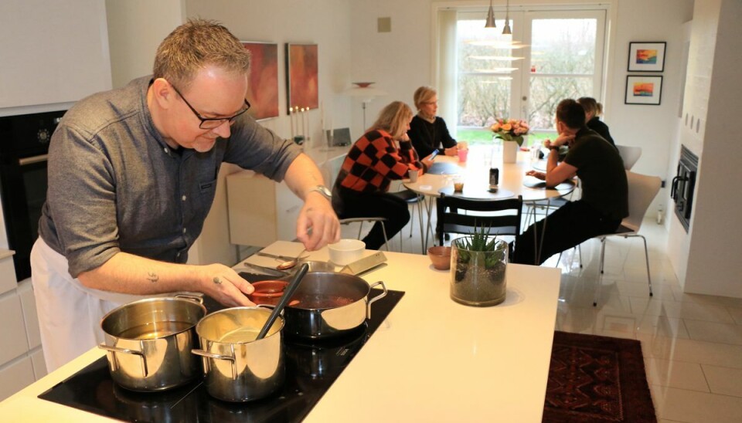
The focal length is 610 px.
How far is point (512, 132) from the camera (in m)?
5.000
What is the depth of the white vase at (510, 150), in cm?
507.4
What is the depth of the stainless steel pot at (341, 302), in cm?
155.2
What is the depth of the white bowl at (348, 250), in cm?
214.1
